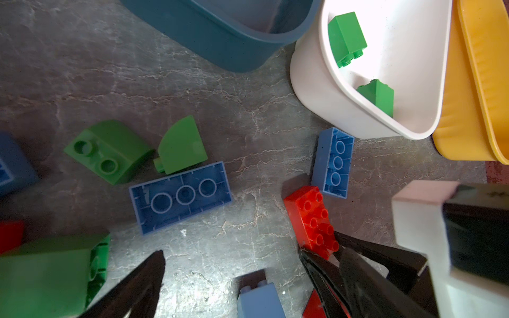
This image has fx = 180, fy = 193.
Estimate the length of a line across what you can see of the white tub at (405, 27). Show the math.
True size ≈ 17.2 cm
Opposite edges: (290, 66), (445, 70)
Apparent size = √((445 − 290)² + (70 − 66)²) = 155 px
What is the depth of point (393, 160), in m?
0.256
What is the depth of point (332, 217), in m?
0.206
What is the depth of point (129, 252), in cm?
13.3
